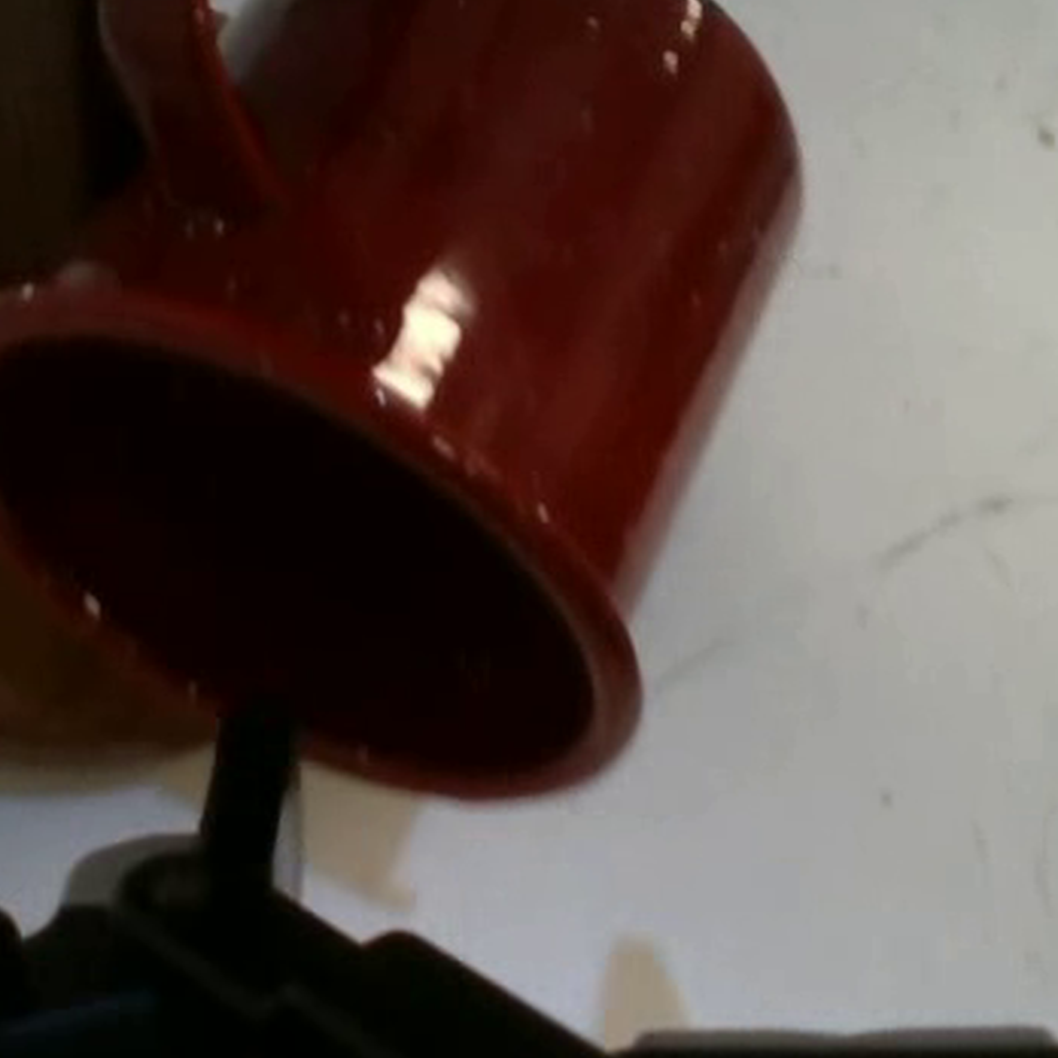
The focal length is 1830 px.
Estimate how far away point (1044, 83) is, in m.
0.39
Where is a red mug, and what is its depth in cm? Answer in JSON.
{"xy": [345, 418], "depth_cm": 20.2}
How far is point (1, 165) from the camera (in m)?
0.23
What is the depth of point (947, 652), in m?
0.33
